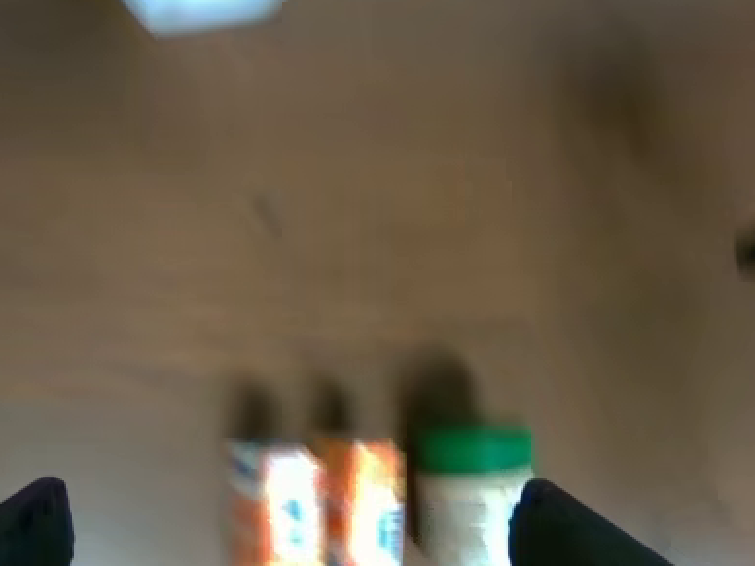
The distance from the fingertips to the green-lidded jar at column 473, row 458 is 11.0 in.
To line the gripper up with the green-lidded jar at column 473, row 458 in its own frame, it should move 4.1 in right and 6.5 in down.
